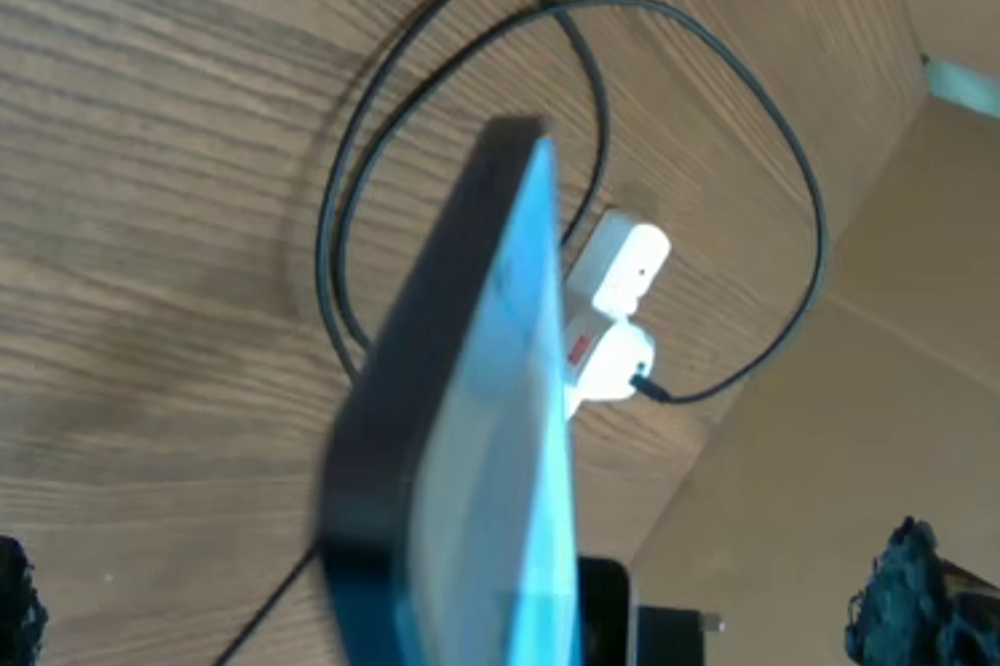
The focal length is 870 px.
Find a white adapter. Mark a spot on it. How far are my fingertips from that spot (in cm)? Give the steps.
Where the fingertips would meet: at (456, 586), depth ~ 9.5 cm
White adapter: at (608, 343), depth ~ 50.2 cm
Forward = object depth - fingertip depth = 50.2 - 9.5 = 40.7 cm
Right of the fingertips ~ 8.4 cm
Down from the fingertips ~ 0.3 cm
Straight-line distance = sqrt(forward**2 + right**2 + down**2) = sqrt(40.7**2 + 8.4**2 + 0.3**2) = 41.6 cm
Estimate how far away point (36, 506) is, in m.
0.344
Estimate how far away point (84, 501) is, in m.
0.359
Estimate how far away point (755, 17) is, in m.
0.539
